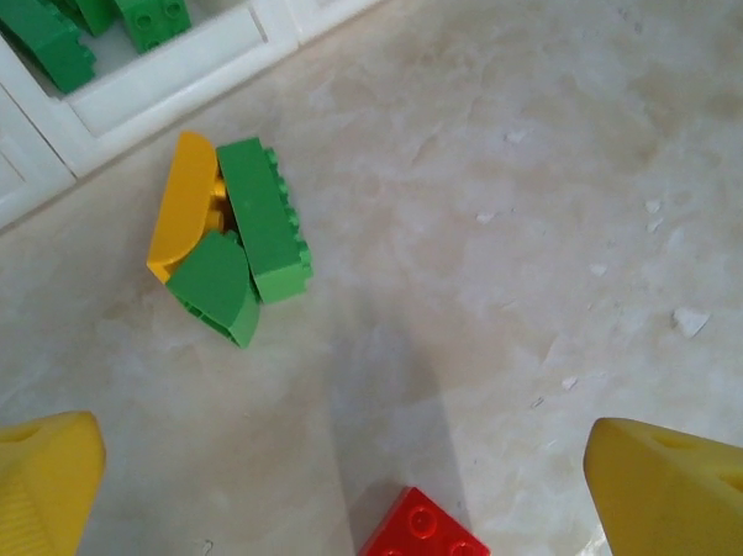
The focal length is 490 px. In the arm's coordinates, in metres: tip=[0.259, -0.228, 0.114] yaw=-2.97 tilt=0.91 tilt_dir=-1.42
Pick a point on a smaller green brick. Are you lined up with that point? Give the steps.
Smaller green brick: at (212, 284)
Going straight down, the gripper lands at: (334, 470)
Gap right in the picture ≈ -0.047 m
Gap up in the picture ≈ 0.063 m
Picture right, in the arm's axes = (cos(yaw), sin(yaw)) = (cos(-2.97), sin(-2.97)) = (-0.985, -0.171)
Picture up, in the arm's axes = (-sin(yaw), cos(yaw)) = (0.171, -0.985)
Move = gap right × picture right + gap up × picture up = -0.047 × (-0.985, -0.171) + 0.063 × (0.171, -0.985) = (0.057, -0.054) m
Goal = tip + move = (0.259, -0.228) + (0.057, -0.054) = (0.316, -0.282) m
Distance to move = √(0.057² + (-0.054)²) = 0.079 m
Lined up (within 0.02 m)? 0.079 ≥ 0.02, so no
